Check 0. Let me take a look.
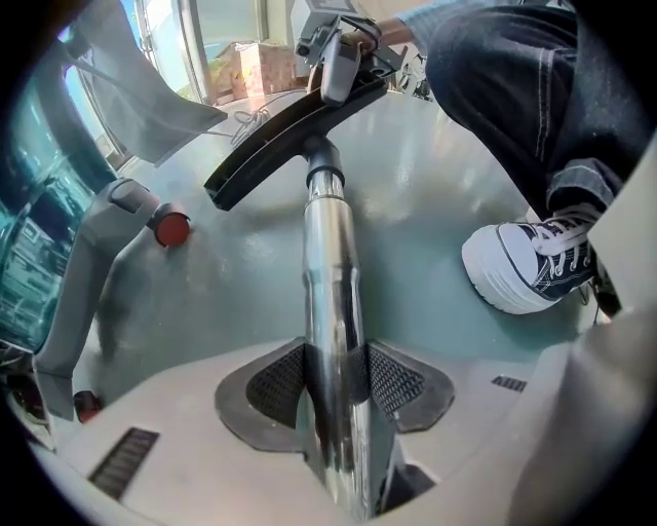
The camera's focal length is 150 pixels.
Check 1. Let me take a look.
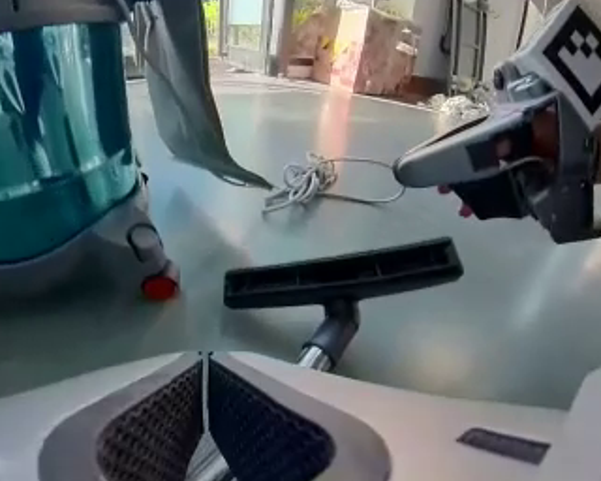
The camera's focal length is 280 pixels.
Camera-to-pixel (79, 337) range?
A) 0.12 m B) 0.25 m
B) 0.25 m
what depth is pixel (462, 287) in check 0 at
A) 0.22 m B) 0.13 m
B) 0.13 m
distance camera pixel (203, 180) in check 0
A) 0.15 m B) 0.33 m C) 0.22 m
C) 0.22 m
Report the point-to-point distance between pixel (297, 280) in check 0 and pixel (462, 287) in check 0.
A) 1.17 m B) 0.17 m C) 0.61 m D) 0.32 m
B) 0.17 m
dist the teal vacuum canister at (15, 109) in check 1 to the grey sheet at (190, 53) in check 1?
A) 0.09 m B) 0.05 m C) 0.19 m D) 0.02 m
C) 0.19 m
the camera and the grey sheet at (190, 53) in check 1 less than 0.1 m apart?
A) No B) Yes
A) No
